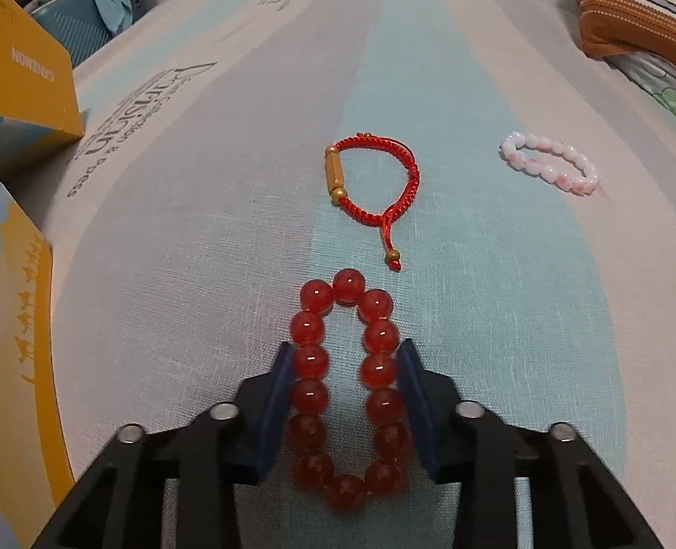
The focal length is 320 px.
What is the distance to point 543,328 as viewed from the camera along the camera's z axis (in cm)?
12.1

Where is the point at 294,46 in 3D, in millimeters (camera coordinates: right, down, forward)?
(-57, -288, 332)

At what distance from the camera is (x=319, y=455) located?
0.10 m

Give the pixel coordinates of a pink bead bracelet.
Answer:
(550, 161)

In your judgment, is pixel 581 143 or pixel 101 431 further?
pixel 581 143

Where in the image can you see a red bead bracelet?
(346,392)

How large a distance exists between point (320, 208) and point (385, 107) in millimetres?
124

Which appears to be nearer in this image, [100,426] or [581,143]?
[100,426]

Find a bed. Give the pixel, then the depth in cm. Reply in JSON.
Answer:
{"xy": [479, 298], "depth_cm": 13.1}

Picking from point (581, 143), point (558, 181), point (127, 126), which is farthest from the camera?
point (127, 126)

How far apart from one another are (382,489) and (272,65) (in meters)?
0.37

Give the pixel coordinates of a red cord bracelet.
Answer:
(374, 182)

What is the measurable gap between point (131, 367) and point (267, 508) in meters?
0.08

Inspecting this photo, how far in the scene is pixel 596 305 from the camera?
0.12m

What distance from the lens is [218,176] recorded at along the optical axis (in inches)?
7.15

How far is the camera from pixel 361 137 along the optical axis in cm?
18.7

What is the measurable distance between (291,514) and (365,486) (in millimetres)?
28

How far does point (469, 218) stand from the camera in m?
0.16

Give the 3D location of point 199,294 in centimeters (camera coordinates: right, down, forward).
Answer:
(-6.3, 0.9, 13.6)

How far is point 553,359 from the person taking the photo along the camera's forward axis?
0.370 feet

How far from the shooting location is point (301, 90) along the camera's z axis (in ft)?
0.81
